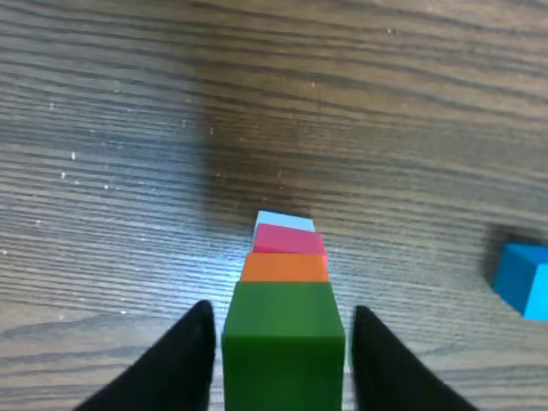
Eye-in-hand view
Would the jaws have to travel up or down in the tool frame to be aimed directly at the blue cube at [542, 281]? The gripper should go down.
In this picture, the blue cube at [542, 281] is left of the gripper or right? Right!
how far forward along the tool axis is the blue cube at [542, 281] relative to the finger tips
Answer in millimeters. 53 millimeters more.
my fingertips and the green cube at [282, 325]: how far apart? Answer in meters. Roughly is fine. The green cube at [282, 325] is 0.02 meters away.
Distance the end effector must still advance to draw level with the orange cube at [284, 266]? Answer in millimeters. Something like 17 millimeters.
